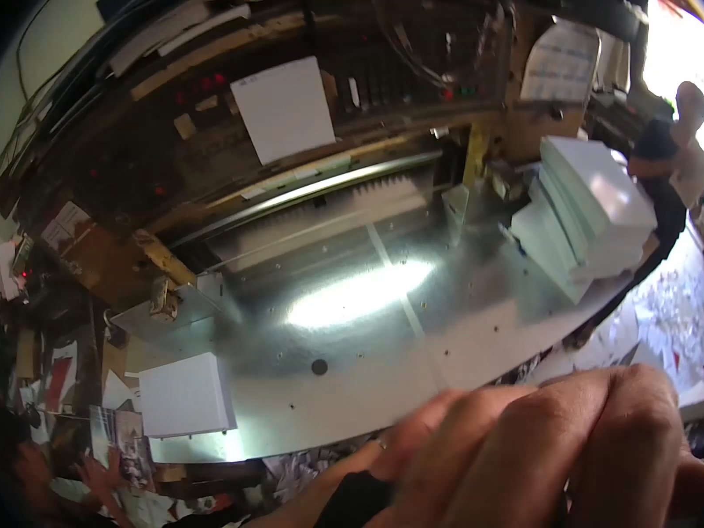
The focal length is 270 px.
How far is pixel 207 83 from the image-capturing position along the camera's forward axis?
0.28 m

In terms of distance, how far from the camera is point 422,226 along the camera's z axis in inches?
31.09

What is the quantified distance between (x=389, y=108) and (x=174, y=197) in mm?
407

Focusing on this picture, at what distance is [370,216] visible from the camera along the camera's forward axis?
1053 mm

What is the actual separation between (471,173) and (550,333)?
0.48 meters

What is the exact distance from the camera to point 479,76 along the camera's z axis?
1.194ft

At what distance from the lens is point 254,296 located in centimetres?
76.0

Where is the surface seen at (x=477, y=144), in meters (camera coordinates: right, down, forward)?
(0.320, -0.307, 0.598)

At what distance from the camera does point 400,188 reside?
40.90 inches

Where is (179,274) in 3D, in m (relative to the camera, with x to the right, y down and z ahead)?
(-0.464, 0.027, 0.628)

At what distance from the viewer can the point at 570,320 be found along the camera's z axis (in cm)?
53.8

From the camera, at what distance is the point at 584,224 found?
0.43 metres

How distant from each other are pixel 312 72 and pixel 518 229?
0.66 meters

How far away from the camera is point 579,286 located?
528mm

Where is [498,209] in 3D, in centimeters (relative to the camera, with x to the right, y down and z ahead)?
(39.6, -14.9, 65.5)

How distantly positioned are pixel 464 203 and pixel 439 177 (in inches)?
6.78
